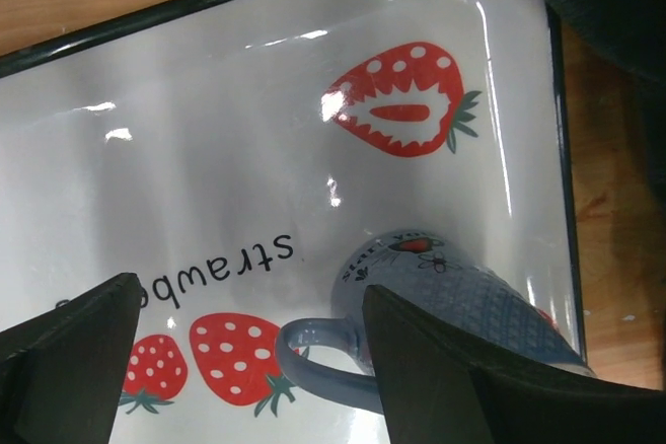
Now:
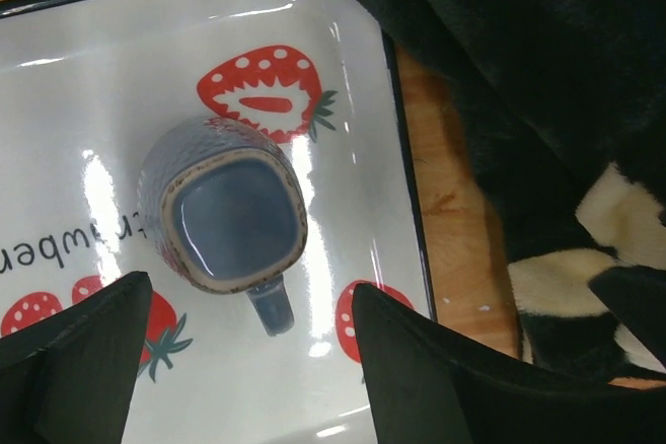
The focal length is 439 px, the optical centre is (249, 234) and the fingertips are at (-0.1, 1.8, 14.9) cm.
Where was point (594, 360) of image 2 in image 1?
out of view
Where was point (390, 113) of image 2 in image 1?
[547, 110]
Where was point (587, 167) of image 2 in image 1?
out of view
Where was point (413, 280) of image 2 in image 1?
[557, 297]
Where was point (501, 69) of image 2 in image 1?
out of view
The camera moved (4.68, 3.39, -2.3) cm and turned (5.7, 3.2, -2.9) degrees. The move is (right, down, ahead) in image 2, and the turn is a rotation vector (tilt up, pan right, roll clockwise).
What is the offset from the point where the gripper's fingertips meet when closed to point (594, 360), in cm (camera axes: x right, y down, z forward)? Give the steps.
In image 1: out of view, so can't triangulate
Depth: about 21.2 cm
Right of the camera: about 16.9 cm
Down from the camera: about 6.2 cm
From the fingertips = (right, down, depth) - fingertips = (16.9, 6.2, 21.2) - (-0.1, 1.8, 14.9) = (17.0, 4.4, 6.3) cm
Between the fingers? no
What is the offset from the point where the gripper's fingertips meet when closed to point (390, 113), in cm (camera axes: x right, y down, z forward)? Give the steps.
In image 1: (547, 110)
Lens distortion: small
Without the rotation = (547, 110) rotated by (-5.7, -3.2, 2.9) degrees = (511, 173)
Shift in x = 511 - 390 = 121 px
Pixels from centre = 511 - 249 = 262 px
Depth = (focal length * move right - pixels from centre * move ahead) / shift = (439 * 4.68 - 262 * (-2.3)) / 121 = (2054.52 - (-602.6)) / 121 = 2657.12 / 121 = 22.0 cm
Right of the camera = (x - centre x) * depth / focal length = (390 - 249) * 22.0 / 439 = 7.1 cm
Down from the camera = (y - centre y) * depth / focal length = (113 - 234) * 22.0 / 439 = -6.1 cm
From the fingertips = (right, down, depth) - fingertips = (7.1, -6.1, 22.0) - (-0.1, 1.8, 14.9) = (7.2, -7.9, 7.1) cm
Between the fingers? no
